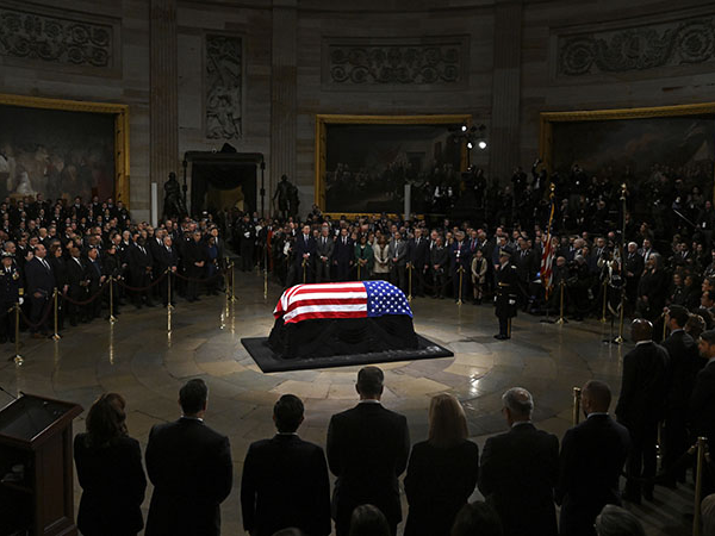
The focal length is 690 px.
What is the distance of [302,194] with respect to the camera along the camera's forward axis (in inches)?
1081

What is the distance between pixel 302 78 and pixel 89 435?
24.7 metres

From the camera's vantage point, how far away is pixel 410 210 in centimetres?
2637

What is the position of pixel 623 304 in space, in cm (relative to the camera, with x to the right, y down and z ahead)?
(521, 71, 1370)

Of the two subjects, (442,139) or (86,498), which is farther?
(442,139)

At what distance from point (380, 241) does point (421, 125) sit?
1026 centimetres

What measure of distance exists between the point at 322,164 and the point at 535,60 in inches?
347

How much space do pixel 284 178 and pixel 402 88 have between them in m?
5.98

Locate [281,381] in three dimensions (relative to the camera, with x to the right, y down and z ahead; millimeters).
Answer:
(-1097, 1647, 9990)

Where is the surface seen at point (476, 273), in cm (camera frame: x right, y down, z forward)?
(279, 13, 1642)

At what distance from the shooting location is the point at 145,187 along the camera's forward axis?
83.8 ft

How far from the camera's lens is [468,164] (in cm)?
2632

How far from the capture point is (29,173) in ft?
75.0

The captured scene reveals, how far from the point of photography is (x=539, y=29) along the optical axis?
2516cm

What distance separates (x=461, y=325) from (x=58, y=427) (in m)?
10.3

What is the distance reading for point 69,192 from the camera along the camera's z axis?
23933 mm

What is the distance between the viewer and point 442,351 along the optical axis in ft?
38.2

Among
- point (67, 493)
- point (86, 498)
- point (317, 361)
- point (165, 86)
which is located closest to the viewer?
point (86, 498)

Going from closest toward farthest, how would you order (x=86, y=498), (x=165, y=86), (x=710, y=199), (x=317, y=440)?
1. (x=86, y=498)
2. (x=317, y=440)
3. (x=710, y=199)
4. (x=165, y=86)

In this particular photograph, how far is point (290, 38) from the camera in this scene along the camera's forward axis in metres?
26.9

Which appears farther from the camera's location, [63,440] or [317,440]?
[317,440]

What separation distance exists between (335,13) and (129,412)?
2222 centimetres

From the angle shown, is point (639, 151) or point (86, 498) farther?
point (639, 151)
